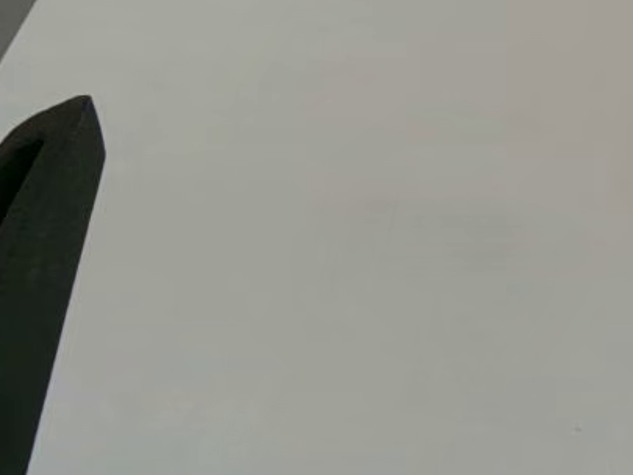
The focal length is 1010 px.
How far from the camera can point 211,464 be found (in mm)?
328

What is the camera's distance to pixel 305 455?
0.329 m

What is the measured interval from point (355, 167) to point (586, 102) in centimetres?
11.6

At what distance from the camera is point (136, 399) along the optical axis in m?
0.348

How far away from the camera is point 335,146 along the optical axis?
437 millimetres

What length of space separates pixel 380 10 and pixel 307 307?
20.2 centimetres

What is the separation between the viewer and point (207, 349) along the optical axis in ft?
1.185

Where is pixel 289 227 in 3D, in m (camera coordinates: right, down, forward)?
(-0.009, -0.005, 0.402)

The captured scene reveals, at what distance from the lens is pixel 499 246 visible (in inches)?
15.36

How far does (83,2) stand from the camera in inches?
20.59

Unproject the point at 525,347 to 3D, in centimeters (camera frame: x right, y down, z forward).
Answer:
(7.5, 3.9, 35.4)

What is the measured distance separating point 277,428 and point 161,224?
0.108 metres

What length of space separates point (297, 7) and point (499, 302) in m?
0.218

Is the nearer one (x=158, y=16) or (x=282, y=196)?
(x=282, y=196)

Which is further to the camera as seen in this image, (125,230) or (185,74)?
(185,74)

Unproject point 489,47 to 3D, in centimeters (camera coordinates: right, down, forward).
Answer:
(8.6, -9.4, 48.7)

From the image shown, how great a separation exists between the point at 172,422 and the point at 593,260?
0.547 feet

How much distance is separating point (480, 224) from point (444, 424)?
0.314 ft

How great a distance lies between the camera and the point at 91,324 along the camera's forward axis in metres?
0.372

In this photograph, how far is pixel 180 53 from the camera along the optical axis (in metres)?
0.489

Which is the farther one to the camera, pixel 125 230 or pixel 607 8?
pixel 607 8
